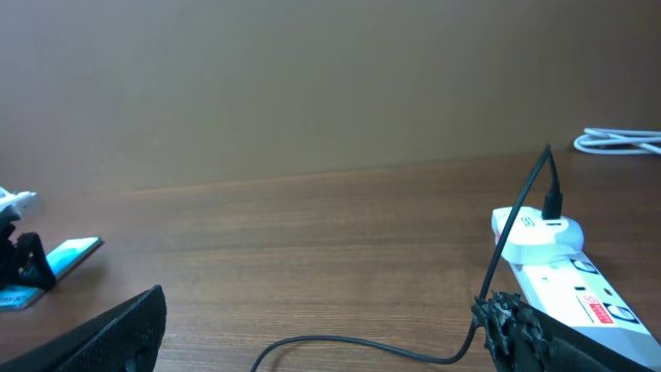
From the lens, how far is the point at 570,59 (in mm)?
507

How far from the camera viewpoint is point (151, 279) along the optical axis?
1.395 feet

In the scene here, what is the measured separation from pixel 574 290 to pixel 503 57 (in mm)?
380

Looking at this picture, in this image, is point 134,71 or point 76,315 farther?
point 134,71

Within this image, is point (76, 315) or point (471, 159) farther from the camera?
point (471, 159)

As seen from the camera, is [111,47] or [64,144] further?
[64,144]

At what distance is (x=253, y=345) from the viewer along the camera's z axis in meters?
0.311

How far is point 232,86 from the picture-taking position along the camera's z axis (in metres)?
0.590

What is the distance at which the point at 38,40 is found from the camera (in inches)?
23.40

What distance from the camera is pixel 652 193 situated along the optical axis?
1.377ft

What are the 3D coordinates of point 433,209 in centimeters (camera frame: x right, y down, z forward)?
(14.8, 3.4, 46.8)

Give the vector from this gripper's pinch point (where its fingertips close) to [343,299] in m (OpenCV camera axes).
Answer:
(0.017, 0.083, 0.250)

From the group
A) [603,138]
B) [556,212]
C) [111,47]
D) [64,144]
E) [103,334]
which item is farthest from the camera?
[64,144]

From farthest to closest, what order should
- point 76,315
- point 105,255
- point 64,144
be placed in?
1. point 64,144
2. point 105,255
3. point 76,315

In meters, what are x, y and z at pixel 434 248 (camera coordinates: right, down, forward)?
(0.126, 0.074, 0.393)

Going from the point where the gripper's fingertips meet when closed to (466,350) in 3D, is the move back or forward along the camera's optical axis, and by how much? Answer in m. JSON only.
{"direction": "forward", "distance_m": 0.173}

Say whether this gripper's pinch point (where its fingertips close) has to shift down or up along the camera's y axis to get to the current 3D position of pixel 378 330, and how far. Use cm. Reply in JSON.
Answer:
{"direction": "down", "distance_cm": 9.8}

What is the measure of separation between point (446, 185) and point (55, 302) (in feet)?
1.829

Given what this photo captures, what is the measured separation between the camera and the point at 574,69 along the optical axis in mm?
513

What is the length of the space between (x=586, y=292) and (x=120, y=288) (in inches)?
19.61

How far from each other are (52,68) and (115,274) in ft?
1.440

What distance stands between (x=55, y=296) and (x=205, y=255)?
0.630ft

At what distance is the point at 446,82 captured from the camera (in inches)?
21.40

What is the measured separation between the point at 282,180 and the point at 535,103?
0.452m

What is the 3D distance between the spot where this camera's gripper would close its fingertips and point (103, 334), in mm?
53

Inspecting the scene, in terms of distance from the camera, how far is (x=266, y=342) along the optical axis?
1.025 ft

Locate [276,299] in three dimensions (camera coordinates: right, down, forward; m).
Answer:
(-0.055, 0.123, 0.360)
